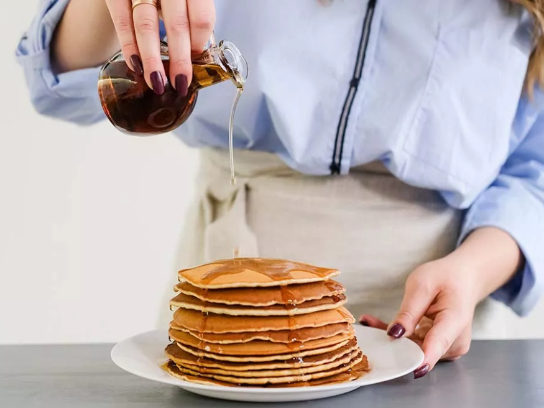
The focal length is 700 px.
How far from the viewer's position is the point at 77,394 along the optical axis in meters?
0.73

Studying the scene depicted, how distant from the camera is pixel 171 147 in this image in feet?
8.16

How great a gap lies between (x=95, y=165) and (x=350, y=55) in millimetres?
1475

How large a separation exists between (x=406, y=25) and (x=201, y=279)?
0.68m

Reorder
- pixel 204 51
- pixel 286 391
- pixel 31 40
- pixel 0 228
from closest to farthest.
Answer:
1. pixel 286 391
2. pixel 204 51
3. pixel 31 40
4. pixel 0 228

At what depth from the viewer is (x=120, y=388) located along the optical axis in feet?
2.48

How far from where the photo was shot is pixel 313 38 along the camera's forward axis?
1161 mm

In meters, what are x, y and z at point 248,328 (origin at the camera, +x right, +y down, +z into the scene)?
(-0.02, 0.12, 0.70)

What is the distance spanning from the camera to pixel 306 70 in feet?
3.84

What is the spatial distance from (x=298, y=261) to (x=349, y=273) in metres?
0.10

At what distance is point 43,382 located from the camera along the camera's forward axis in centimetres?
78

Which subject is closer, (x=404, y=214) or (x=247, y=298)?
(x=247, y=298)

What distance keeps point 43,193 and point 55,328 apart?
47cm

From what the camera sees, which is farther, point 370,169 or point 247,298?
point 370,169

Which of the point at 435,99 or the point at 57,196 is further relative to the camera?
the point at 57,196

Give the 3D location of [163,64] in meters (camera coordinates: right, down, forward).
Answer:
(-0.12, -0.16, 0.78)

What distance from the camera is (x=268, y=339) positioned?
70 centimetres

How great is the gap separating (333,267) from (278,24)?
16.9 inches

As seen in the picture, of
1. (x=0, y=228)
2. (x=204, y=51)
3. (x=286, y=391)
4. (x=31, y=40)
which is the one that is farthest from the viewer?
(x=0, y=228)

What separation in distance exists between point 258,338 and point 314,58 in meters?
0.60

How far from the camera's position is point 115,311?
8.05ft

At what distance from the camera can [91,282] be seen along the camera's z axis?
244cm

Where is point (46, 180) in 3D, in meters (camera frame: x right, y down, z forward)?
(-0.78, -0.08, 2.43)
